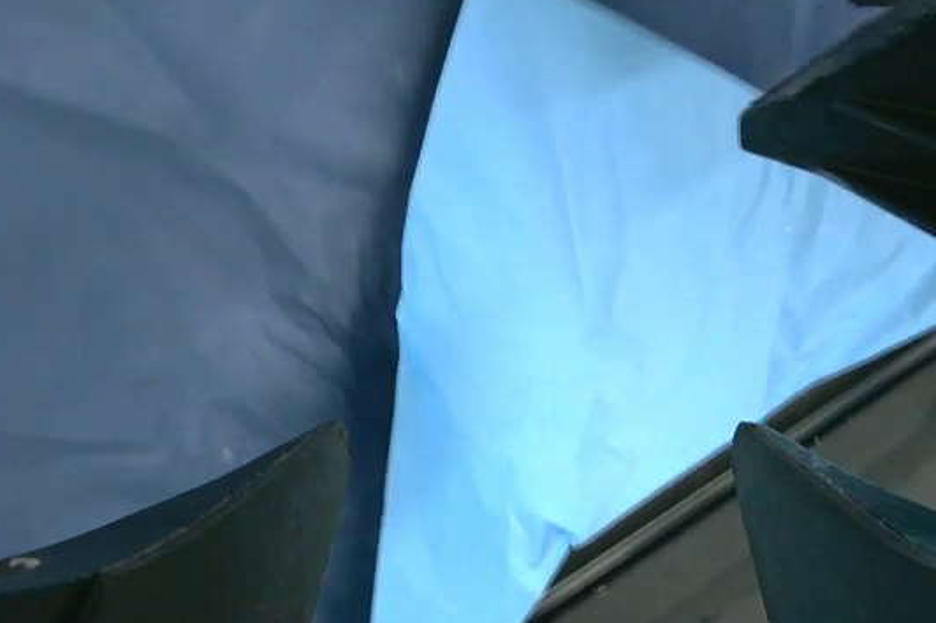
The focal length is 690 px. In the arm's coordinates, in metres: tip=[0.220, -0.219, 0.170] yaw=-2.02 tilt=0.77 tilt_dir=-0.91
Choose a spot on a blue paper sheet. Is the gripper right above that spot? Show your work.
Blue paper sheet: pixel (625, 284)
Where the gripper would land: (410, 338)
Offset right in the image ≈ 0.093 m
Offset up in the image ≈ 0.017 m
Image right, in the arm's axes = (cos(yaw), sin(yaw)) = (cos(-2.02), sin(-2.02)) = (-0.434, -0.901)
Image up, in the arm's axes = (-sin(yaw), cos(yaw)) = (0.901, -0.434)
Move = offset right × image right + offset up × image up = 0.093 × (-0.434, -0.901) + 0.017 × (0.901, -0.434) = (-0.025, -0.091) m
Goal = tip + move = (0.220, -0.219) + (-0.025, -0.091) = (0.195, -0.310) m
Length of the move = √((-0.025)² + (-0.091)²) = 0.094 m
Lined up (within 0.02 m)? 0.094 ≥ 0.02, so no
